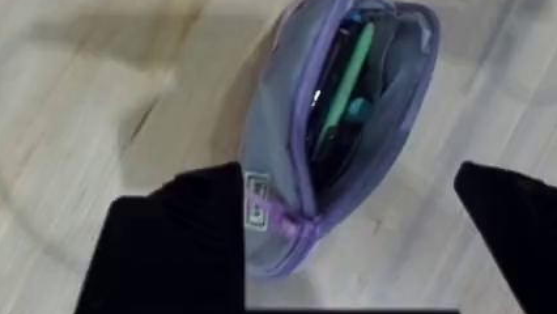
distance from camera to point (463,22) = 0.414 m
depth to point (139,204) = 0.154 m
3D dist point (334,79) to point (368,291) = 0.185 m
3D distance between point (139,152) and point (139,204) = 0.213 m
